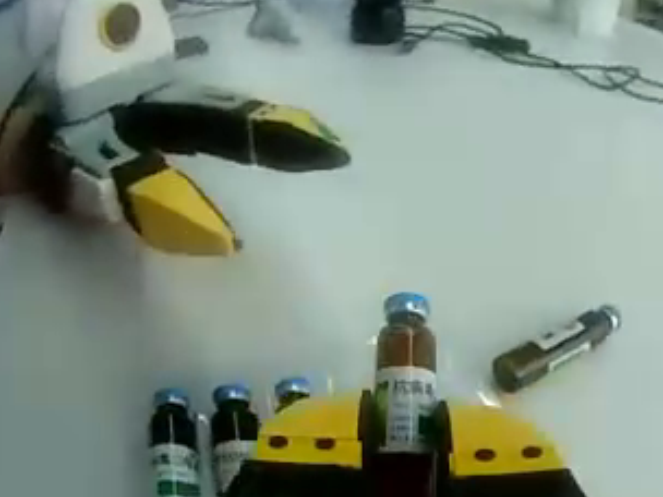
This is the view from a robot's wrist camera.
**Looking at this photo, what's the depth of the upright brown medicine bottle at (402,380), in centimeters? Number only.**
11.1

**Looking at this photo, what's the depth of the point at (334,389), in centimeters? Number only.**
18.9

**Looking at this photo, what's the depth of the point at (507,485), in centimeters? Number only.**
7.1

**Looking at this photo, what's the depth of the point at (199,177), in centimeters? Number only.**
32.3

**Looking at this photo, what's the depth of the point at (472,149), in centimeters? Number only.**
34.1

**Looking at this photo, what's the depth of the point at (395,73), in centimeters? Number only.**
48.4

